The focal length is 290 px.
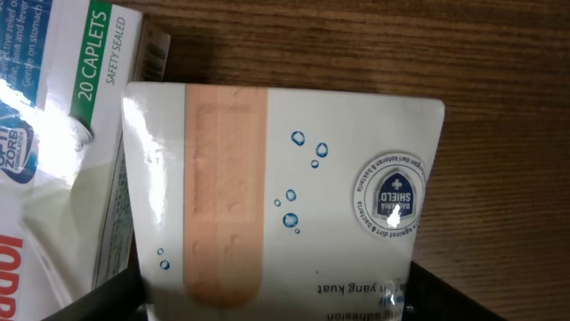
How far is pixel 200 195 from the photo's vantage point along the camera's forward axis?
68mm

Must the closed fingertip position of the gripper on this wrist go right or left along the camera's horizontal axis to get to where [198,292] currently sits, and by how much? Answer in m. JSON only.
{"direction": "left", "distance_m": 0.020}

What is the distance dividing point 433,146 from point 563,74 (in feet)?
0.299

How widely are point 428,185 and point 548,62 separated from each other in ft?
0.219

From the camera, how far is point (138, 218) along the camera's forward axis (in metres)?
0.068

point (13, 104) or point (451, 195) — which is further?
point (451, 195)

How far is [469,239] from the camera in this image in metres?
0.123

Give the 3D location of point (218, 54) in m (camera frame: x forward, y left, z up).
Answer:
(0.099, 0.022, 0.036)

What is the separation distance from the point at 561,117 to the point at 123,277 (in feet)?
0.550

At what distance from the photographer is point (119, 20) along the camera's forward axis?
0.072 meters

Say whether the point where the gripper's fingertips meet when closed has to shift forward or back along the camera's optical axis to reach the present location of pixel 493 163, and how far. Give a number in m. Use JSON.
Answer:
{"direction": "forward", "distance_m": 0.023}

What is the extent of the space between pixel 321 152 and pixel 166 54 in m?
0.061

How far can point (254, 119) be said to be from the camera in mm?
67

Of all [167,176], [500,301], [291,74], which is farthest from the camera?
[500,301]

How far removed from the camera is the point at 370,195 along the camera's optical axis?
2.76 inches

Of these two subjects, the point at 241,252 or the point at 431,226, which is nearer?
the point at 241,252

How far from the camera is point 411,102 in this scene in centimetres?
7.0

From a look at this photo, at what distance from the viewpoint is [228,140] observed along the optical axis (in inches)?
2.64

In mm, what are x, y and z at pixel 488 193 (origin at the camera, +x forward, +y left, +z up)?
(120, -86, -14)

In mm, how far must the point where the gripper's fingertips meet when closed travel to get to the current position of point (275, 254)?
28

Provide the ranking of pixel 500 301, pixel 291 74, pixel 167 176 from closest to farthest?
pixel 167 176
pixel 291 74
pixel 500 301

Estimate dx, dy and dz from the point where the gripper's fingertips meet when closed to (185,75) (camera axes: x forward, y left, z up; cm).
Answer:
(0.4, 3.3, 6.4)

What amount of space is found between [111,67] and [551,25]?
154 millimetres

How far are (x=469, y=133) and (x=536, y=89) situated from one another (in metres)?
0.032

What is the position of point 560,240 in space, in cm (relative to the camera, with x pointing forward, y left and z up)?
(12.8, -12.5, -3.6)

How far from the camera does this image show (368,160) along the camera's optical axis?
70 millimetres

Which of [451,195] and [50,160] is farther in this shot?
[451,195]
